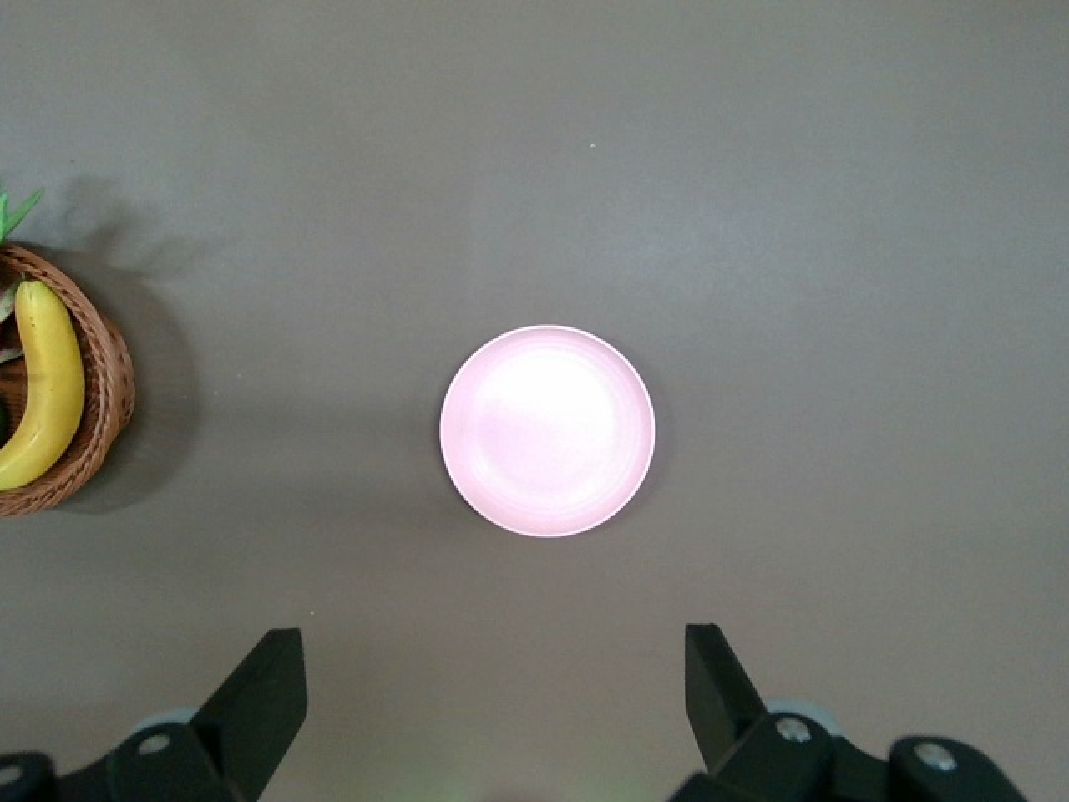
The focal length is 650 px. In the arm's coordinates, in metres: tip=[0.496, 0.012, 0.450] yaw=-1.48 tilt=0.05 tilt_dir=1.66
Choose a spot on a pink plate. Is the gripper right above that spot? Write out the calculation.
Pink plate: pixel (550, 431)
Going straight down, the gripper lands at: (546, 412)
Error right in the picture ~ 0.003 m
Error up in the picture ~ -0.018 m
Picture right, in the arm's axes = (cos(yaw), sin(yaw)) = (cos(-1.48), sin(-1.48)) = (0.091, -0.996)
Picture up, in the arm's axes = (-sin(yaw), cos(yaw)) = (0.996, 0.091)
Move = error right * picture right + error up * picture up = 0.003 * (0.091, -0.996) + (-0.018) * (0.996, 0.091) = (-0.018, -0.005) m
Target = tip + move = (0.496, 0.012) + (-0.018, -0.005) = (0.478, 0.007) m
Distance to move = sqrt((-0.018)**2 + (-0.005)**2) = 0.019 m
Lined up (within 0.02 m)? 0.019 < 0.02, so yes
